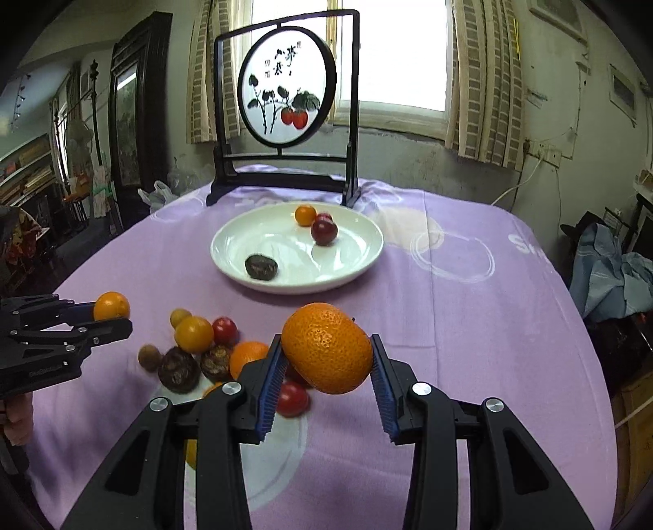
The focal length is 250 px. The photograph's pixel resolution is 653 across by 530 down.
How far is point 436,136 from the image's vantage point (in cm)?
87.8

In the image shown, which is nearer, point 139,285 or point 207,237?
point 139,285

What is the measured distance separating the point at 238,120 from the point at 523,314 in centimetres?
133.8

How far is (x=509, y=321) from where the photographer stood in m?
0.258

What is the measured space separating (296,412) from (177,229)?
440 millimetres

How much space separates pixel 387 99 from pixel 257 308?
1098mm

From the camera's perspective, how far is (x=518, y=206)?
0.874m

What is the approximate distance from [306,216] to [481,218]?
1.265 feet

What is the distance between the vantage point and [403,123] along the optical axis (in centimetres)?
90.6

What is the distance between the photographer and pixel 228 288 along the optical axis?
31.6cm

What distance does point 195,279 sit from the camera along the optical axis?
1.081ft

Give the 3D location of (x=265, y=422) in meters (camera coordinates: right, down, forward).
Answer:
(-0.020, 0.046, 0.069)

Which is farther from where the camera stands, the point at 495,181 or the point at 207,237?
the point at 495,181

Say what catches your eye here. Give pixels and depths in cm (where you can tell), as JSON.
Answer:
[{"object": "painted screen", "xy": [285, 87], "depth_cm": 41.2}, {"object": "pebbly mandarin", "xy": [327, 353], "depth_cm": 9.6}, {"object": "white plate", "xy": [354, 260]}]

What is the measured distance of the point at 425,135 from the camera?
2.927 ft

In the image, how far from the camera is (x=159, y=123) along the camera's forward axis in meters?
1.116

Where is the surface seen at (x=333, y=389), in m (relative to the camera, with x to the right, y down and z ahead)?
(0.002, 0.047, 0.099)

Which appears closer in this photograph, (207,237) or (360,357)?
(360,357)
